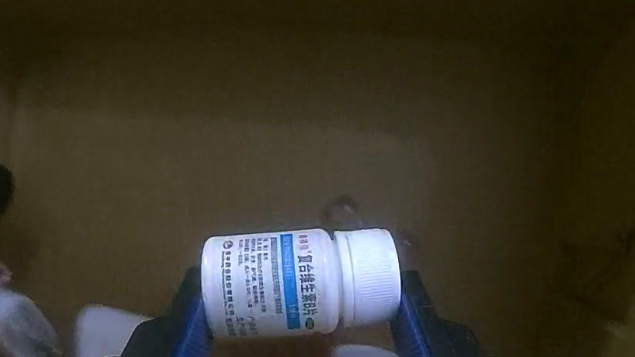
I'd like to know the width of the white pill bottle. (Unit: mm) 25 mm
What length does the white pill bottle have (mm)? 45 mm
